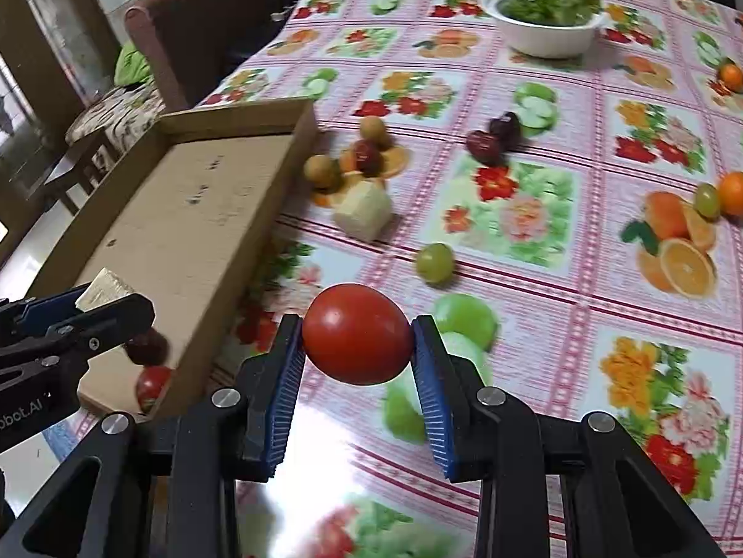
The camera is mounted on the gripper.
width of the green grape: 2.3 centimeters
the green grape depth from viewpoint: 21.1 centimeters
closer to viewer the big tomato vs the tablecloth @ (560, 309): the big tomato
